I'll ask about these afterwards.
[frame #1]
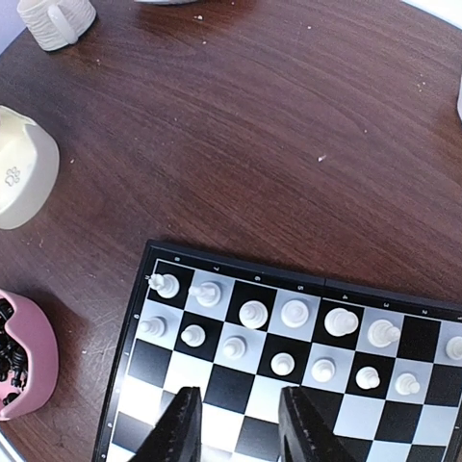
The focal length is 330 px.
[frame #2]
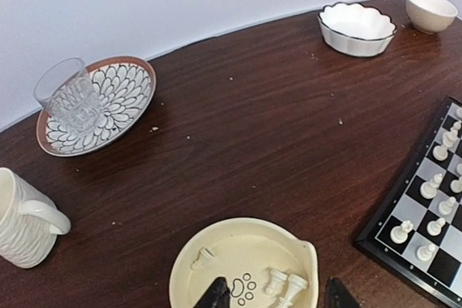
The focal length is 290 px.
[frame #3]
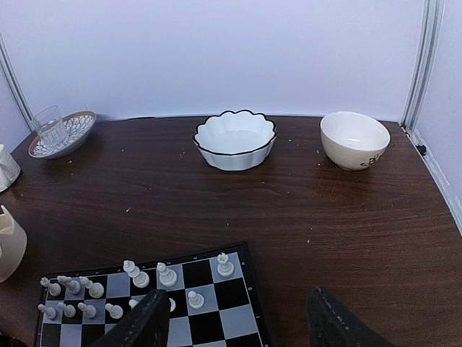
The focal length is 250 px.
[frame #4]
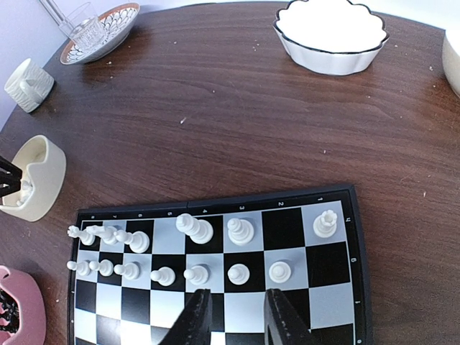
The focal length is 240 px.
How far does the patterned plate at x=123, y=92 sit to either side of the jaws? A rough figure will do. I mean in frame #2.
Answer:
244 millimeters to the left.
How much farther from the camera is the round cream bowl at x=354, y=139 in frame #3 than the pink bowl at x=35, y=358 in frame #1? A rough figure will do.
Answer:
173 millimeters.
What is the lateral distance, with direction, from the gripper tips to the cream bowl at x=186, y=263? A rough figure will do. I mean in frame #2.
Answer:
83 millimeters to the left.
